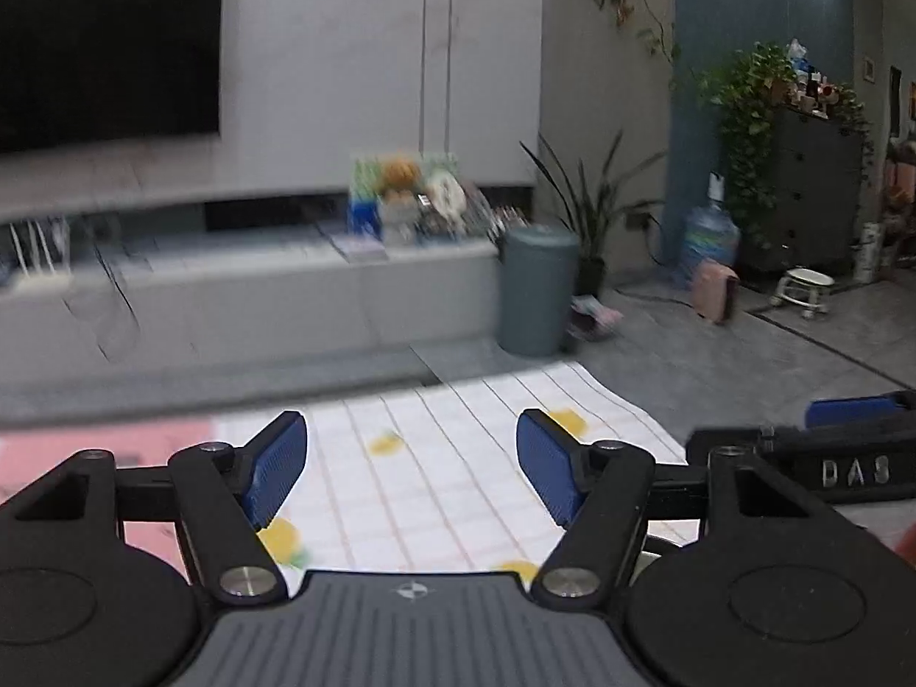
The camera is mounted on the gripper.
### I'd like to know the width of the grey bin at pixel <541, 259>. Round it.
About 23 centimetres

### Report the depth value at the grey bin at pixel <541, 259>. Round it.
About 167 centimetres

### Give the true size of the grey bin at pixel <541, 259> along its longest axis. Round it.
About 43 centimetres

